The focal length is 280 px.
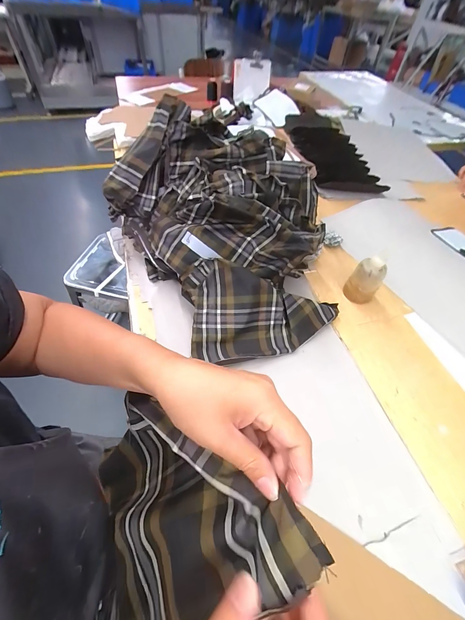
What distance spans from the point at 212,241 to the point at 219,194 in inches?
3.44

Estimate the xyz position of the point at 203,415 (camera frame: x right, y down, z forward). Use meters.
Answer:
(-0.020, 0.072, 0.188)

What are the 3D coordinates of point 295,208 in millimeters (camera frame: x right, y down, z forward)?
(133, -217, 584)

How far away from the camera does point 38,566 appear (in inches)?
8.24

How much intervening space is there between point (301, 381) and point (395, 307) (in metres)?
0.292

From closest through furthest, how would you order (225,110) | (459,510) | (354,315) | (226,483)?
(226,483)
(459,510)
(354,315)
(225,110)

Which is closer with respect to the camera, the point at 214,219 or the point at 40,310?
the point at 40,310

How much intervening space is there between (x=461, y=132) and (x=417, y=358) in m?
1.363

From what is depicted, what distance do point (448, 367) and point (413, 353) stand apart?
0.070 m

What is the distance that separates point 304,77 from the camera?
154.8cm

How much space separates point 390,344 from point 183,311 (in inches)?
16.96

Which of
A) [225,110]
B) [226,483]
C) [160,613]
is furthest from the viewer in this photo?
[225,110]

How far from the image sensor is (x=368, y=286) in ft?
1.935

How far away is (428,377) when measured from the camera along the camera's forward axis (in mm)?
526

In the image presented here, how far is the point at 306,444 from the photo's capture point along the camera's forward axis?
0.607ft

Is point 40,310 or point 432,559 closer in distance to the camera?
point 40,310

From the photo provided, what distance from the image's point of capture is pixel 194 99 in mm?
1338

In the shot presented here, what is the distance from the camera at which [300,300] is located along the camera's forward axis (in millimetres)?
554

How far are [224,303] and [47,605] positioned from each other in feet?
1.356

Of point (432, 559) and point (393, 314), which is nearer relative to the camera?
point (432, 559)

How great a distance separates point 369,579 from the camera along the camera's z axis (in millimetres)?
346

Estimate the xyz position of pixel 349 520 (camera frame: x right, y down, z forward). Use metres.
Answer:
(0.164, 0.295, 0.385)

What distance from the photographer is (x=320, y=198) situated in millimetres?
899
